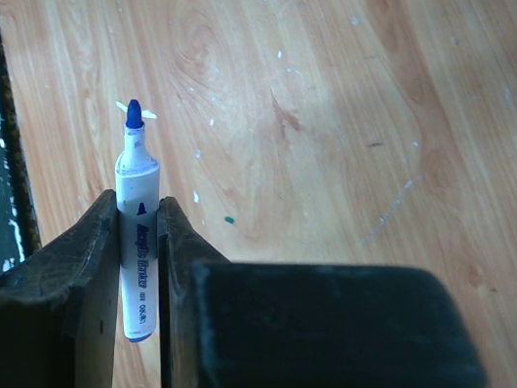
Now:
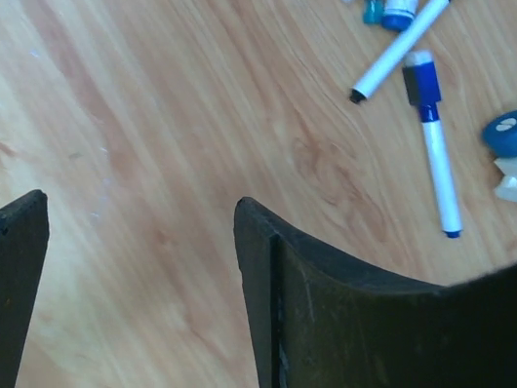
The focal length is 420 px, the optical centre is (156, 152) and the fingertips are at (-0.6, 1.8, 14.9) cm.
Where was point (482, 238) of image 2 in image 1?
out of view
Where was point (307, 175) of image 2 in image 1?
out of view
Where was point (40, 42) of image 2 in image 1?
[365, 9]
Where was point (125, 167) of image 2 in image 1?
[439, 170]
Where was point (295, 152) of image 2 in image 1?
out of view
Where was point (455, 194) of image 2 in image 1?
out of view
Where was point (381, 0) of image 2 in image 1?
out of view
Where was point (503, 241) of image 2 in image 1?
out of view
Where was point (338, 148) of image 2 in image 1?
out of view
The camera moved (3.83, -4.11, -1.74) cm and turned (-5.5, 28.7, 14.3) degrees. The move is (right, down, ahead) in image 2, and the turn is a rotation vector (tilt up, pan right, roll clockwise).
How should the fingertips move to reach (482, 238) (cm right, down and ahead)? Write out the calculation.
Match in image 1: out of view, so can't triangulate
Depth ≈ 25.0 cm
Right of the camera ≈ 19.7 cm
Down from the camera ≈ 5.2 cm
From the fingertips = (right, down, depth) − fingertips = (19.7, 5.2, 25.0) − (-0.6, 1.8, 14.9) = (20.3, 3.4, 10.1) cm
Would closing now pinch that exact spot? no
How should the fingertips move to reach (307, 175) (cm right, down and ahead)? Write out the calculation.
Match in image 1: out of view, so can't triangulate
Depth ≈ 24.8 cm
Right of the camera = (x − centre x) × depth / focal length = (307 − 156) × 24.8 / 420 = 8.9 cm
Down from the camera = (y − centre y) × depth / focal length = (175 − 152) × 24.8 / 420 = 1.4 cm
From the fingertips = (right, down, depth) − fingertips = (8.9, 1.4, 24.8) − (-0.6, 1.8, 14.9) = (9.5, -0.4, 9.9) cm
Would closing now pinch that exact spot? no
